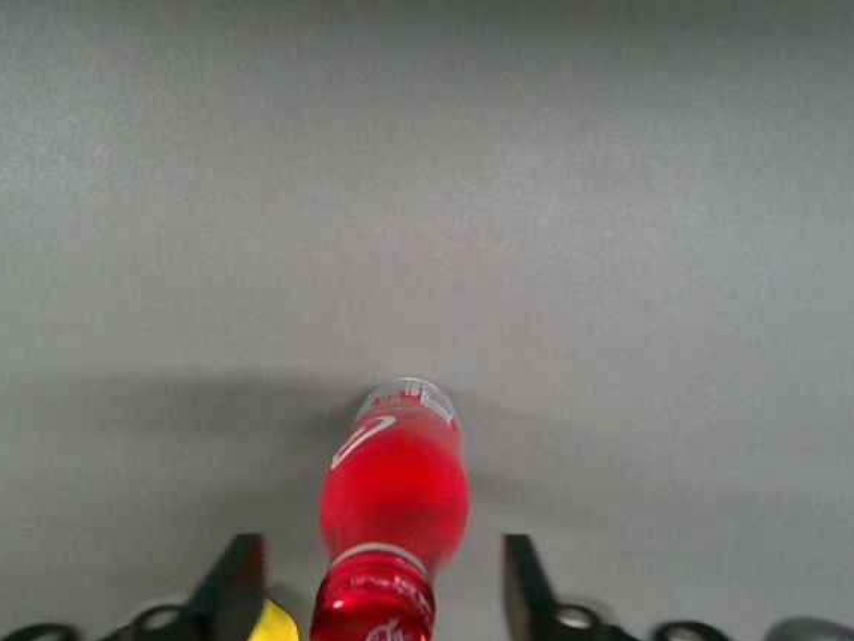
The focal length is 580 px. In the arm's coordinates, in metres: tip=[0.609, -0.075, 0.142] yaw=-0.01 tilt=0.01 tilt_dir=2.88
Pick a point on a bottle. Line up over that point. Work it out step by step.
Bottle: at (393, 517)
Where the gripper would land: (375, 558)
Error right in the image ≈ 0.005 m
Error up in the image ≈ 0.012 m
Image right, in the arm's axes = (cos(yaw), sin(yaw)) = (cos(-0.01), sin(-0.01)) = (1.000, -0.010)
Image up, in the arm's axes = (-sin(yaw), cos(yaw)) = (0.010, 1.000)
Move = error right × image right + error up × image up = 0.005 × (1.000, -0.010) + 0.012 × (0.010, 1.000) = (0.005, 0.012) m
Goal = tip + move = (0.609, -0.075) + (0.005, 0.012) = (0.614, -0.063) m
Distance to move = √(0.005² + 0.012²) = 0.013 m
Lined up to begin with (within 0.02 m)? 0.013 < 0.02, so yes
